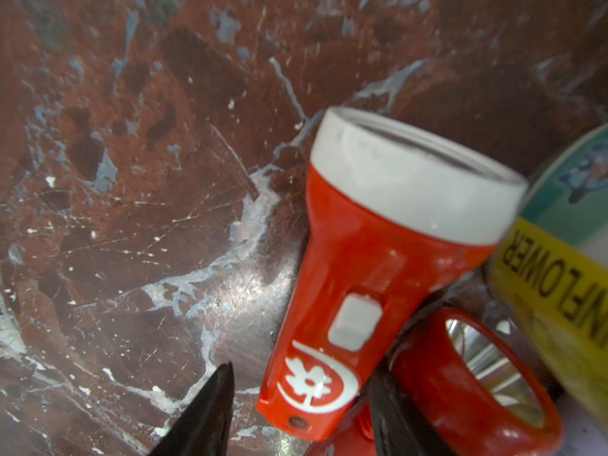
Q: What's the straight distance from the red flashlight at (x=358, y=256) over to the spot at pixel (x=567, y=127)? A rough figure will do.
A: 81 mm.
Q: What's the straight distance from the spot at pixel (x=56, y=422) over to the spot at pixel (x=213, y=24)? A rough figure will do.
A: 260 mm.
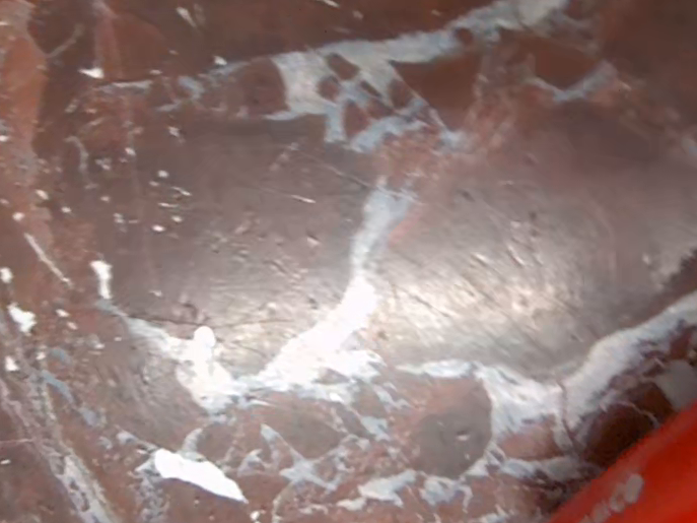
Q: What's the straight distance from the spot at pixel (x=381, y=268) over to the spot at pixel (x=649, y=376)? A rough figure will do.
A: 68 mm.
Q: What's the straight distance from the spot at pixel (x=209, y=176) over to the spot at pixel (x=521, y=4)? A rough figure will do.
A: 80 mm.
